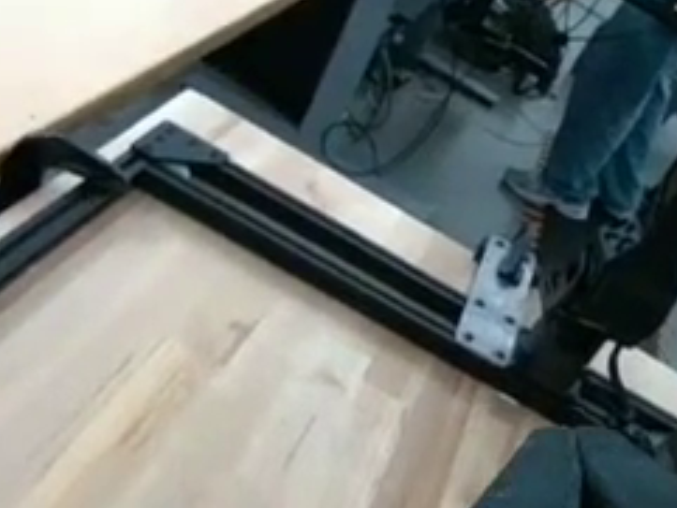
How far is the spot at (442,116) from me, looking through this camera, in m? Around 3.361 metres.
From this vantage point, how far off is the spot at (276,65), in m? Its depth is about 2.661 metres.
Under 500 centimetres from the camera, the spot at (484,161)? Yes.
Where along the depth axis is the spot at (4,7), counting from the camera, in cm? It's 88.8 centimetres away.
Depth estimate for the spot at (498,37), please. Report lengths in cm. Somewhere near 359.0 centimetres.
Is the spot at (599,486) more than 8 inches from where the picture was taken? No.
